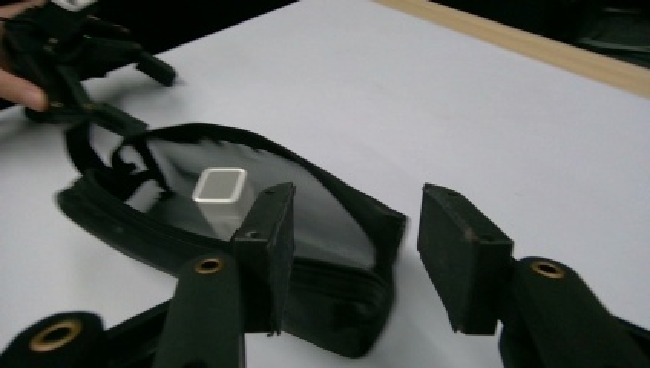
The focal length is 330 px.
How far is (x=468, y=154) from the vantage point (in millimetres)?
269

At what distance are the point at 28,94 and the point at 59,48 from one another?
51 millimetres

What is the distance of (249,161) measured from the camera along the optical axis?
0.204m

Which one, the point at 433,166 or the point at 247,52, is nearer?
the point at 433,166

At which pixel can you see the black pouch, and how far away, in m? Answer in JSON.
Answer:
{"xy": [330, 292], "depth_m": 0.133}

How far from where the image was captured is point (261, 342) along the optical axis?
0.186m

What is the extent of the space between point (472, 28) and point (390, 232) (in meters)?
0.395

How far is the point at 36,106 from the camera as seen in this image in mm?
263

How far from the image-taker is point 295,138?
30.1 cm

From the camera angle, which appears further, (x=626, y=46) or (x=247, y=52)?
(x=626, y=46)

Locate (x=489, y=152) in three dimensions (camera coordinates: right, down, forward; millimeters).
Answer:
(133, -25, 268)

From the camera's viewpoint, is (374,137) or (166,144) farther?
(374,137)

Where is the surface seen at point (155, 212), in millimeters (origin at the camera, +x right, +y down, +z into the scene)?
(-130, 22, 256)

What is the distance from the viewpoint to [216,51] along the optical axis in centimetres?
42.6

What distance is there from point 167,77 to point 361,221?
12.24 inches

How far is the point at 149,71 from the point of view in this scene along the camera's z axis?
36.7cm

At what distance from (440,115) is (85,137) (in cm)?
27.6

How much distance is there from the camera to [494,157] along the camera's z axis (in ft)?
0.867
